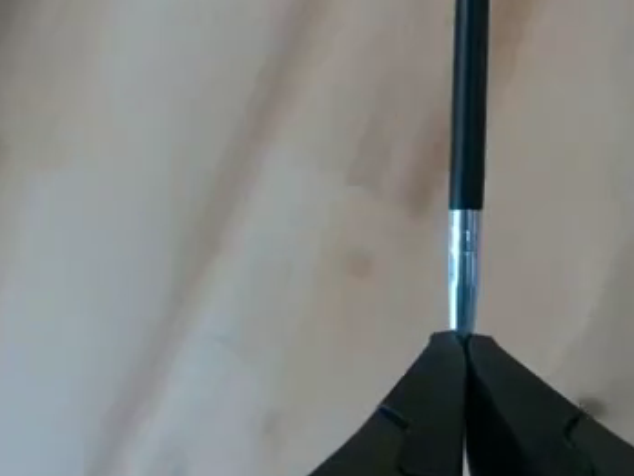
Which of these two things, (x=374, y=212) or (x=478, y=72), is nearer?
(x=478, y=72)

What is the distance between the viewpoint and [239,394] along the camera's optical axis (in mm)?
150

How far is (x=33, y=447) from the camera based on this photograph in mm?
165

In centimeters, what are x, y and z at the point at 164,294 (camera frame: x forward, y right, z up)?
(15.5, -3.7, -1.4)

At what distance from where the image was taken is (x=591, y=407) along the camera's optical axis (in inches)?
5.00

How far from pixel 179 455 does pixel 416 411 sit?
0.100 metres

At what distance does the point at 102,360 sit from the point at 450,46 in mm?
116

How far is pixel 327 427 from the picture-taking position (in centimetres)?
14.4

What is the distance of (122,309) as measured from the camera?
158 mm

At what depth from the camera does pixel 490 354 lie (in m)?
0.092

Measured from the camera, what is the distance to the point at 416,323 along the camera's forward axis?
0.138 metres

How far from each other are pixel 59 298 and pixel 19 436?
0.039m

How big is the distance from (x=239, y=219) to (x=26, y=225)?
58mm

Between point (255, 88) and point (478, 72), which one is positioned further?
point (255, 88)

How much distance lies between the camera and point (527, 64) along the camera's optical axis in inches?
5.16

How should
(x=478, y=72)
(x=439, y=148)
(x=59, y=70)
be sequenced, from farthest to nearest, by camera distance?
(x=59, y=70) → (x=439, y=148) → (x=478, y=72)

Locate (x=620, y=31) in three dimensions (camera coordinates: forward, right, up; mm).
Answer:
(125, 68, 46)

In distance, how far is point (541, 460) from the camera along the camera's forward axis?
59 mm

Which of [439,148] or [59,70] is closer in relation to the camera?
[439,148]

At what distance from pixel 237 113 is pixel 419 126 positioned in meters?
0.045

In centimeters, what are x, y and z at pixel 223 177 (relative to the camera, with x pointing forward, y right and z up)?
(15.1, -2.2, 1.4)

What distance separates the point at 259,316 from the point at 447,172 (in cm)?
5.7

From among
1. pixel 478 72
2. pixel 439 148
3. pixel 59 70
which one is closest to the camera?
pixel 478 72
